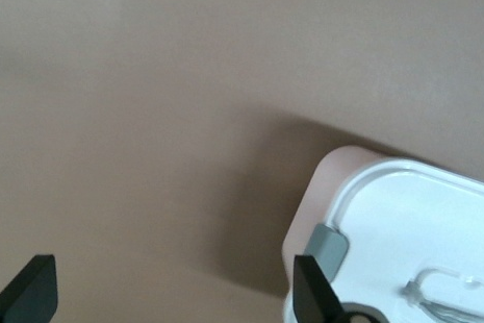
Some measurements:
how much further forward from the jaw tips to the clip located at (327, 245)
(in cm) For the fingertips to be even with the clip located at (327, 245), the arm must advance 22.3 centimeters.
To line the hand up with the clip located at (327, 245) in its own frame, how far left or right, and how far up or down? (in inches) To line the gripper up with the clip located at (327, 245) in its own frame, it should move 5.2 inches to the right and 2.8 inches down.
